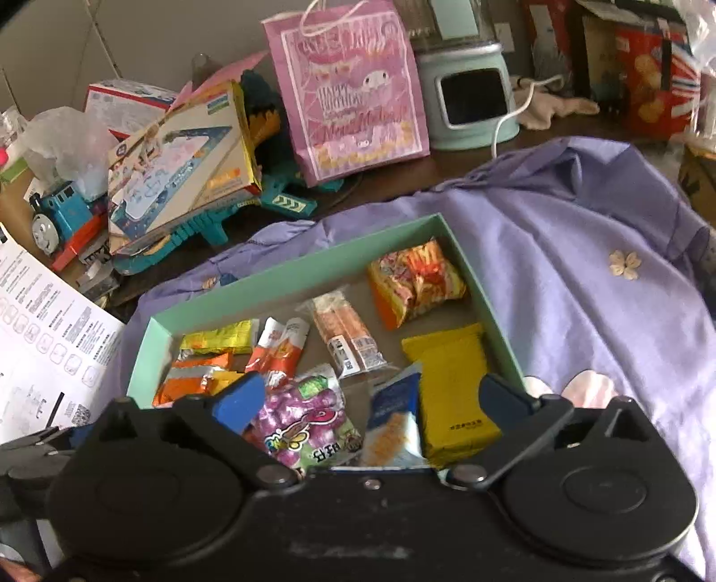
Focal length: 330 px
the point at (549, 292) distance from viewpoint (centimeters)	29
yellow packet (x, y)	(452, 394)
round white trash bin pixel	not in view
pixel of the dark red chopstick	not in this picture
